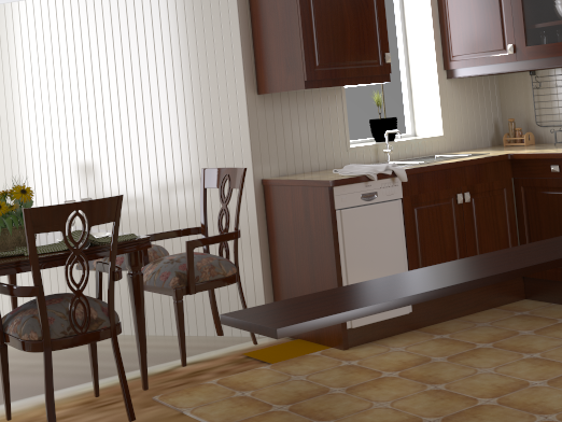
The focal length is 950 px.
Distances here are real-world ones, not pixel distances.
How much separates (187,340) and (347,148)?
1.36 m

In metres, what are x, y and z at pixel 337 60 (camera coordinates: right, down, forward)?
(0.28, -0.75, 4.71)

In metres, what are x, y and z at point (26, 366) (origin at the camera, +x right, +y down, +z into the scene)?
(-1.29, 0.78, 4.96)

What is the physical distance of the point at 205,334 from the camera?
5245mm

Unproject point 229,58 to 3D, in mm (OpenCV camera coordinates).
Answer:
(-270, -800, 4960)

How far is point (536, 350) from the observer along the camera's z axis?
432 centimetres

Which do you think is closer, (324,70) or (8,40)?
(324,70)

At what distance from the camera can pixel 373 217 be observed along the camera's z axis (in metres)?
4.69

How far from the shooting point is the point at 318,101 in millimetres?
5215

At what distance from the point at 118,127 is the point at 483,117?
2263 mm

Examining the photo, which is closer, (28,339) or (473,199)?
(28,339)

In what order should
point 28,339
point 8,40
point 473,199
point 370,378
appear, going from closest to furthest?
point 28,339 → point 370,378 → point 473,199 → point 8,40

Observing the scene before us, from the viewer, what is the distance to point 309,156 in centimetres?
520

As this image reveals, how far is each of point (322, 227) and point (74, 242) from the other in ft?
5.80

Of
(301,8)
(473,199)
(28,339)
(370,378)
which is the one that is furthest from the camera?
(473,199)

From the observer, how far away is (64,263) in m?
3.26

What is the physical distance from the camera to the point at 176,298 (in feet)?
12.5

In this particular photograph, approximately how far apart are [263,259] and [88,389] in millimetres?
1131

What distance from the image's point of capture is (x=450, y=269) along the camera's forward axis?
2.06 metres

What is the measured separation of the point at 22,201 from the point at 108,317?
23.5 inches

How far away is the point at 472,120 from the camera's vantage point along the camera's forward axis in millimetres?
5864

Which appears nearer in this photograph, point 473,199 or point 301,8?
point 301,8

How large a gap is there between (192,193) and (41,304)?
2123mm
